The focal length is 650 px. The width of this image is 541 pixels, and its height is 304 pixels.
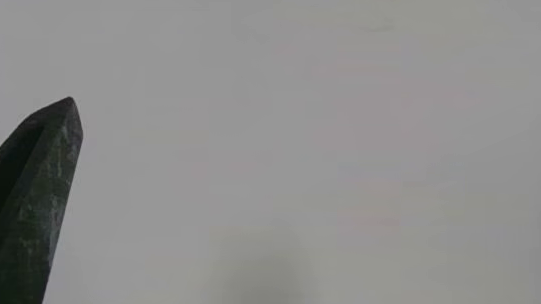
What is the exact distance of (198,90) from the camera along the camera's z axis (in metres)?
0.304

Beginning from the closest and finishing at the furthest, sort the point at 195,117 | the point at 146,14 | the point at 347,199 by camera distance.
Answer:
1. the point at 347,199
2. the point at 195,117
3. the point at 146,14

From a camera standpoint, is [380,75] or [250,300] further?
[380,75]

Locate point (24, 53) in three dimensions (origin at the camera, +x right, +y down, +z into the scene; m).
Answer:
(-0.124, -0.050, 0.325)

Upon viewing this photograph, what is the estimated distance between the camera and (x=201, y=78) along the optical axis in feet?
1.009

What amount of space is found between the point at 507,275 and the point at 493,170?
4.6 centimetres

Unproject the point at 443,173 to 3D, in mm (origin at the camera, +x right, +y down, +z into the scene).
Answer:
(72, 9, 270)

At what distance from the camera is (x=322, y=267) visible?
251mm

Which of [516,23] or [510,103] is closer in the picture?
[510,103]

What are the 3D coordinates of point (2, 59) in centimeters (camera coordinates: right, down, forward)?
(-13.5, -4.7, 32.4)

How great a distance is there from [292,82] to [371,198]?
7.0 cm

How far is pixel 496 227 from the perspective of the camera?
255 mm

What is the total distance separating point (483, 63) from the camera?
300mm

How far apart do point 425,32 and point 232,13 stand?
9.7 cm

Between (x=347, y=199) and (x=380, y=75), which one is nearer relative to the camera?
(x=347, y=199)

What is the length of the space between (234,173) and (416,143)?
0.261 ft

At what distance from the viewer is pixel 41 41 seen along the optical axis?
1.079 ft

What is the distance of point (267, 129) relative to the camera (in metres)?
0.289

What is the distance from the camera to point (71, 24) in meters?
0.335

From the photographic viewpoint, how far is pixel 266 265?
0.253m

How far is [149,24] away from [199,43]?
3.1 centimetres

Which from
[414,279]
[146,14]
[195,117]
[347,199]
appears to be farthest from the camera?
[146,14]

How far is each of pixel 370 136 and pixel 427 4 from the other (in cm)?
8.6
